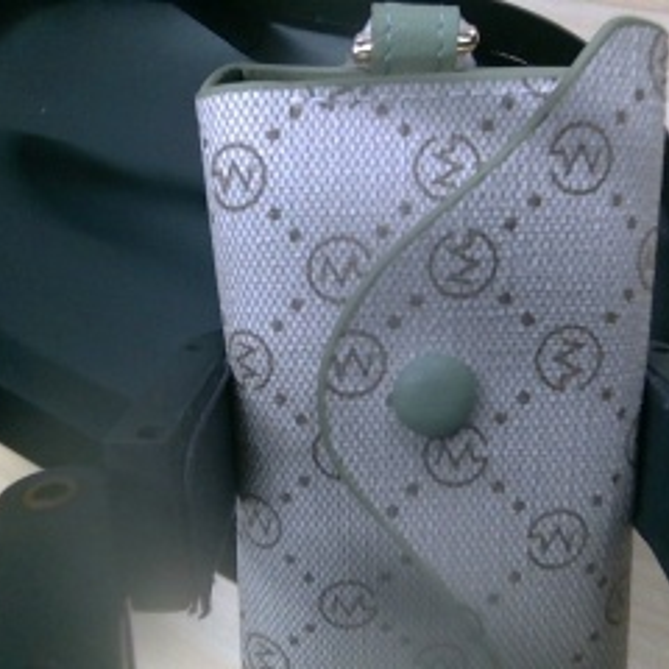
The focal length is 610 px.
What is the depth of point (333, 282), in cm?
7.6
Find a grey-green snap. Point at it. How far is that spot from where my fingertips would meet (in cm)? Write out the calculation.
Where the fingertips would meet: at (414, 380), depth ≈ 11.2 cm
Grey-green snap: at (436, 391), depth ≈ 7.6 cm
Ahead = object depth - fingertip depth = 7.6 - 11.2 = -3.6 cm
Right of the fingertips ≈ 0.0 cm
Down from the fingertips ≈ -0.1 cm
Straight-line distance = √(ahead² + right² + down²) = √((-3.6)² + 0.0² + (-0.1)²) = 3.6 cm
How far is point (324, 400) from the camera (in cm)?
7.9
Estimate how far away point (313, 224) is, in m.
0.074
